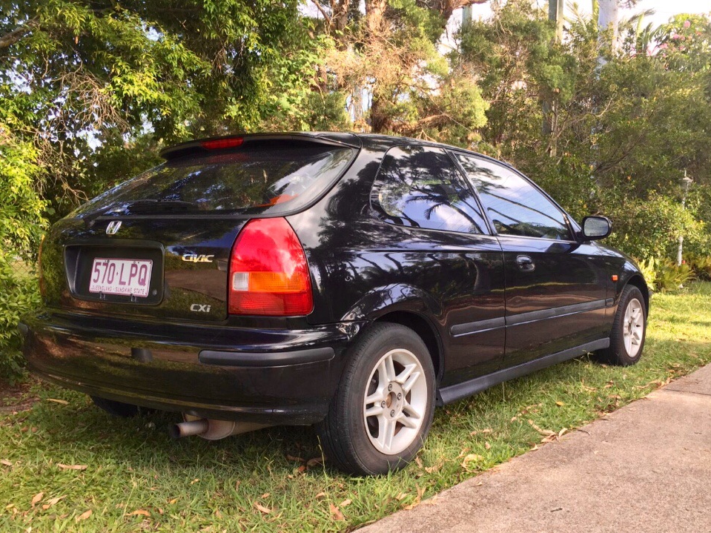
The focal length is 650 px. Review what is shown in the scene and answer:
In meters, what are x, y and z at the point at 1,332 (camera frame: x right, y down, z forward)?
(-2.31, 0.43, 4.25)

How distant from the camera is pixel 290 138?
9.81 feet

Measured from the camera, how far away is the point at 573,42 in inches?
558

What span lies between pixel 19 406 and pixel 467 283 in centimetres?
294

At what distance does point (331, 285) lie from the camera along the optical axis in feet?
8.56

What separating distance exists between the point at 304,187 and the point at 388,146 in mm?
693

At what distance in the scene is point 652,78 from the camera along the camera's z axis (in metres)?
13.2

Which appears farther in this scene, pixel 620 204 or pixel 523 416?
pixel 620 204

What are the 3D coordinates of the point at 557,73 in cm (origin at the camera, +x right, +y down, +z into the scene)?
(416, -396, 1341)

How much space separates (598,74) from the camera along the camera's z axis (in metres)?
13.8

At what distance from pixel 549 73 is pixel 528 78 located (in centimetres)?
66

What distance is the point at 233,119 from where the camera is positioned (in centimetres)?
665

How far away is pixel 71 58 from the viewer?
5.71 metres

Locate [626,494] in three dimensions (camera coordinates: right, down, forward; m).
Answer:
(1.15, 0.97, 2.76)

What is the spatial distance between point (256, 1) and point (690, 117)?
10.9 metres

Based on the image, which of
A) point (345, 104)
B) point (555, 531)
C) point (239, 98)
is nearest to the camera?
point (555, 531)

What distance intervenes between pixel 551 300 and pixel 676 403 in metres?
1.11

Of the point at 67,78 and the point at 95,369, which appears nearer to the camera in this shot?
the point at 95,369

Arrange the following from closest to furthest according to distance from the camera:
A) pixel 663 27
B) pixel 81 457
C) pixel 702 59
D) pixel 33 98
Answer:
pixel 81 457, pixel 33 98, pixel 702 59, pixel 663 27

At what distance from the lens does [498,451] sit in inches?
127

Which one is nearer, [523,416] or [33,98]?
[523,416]

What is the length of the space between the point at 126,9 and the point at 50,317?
3745mm

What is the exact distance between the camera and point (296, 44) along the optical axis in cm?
701
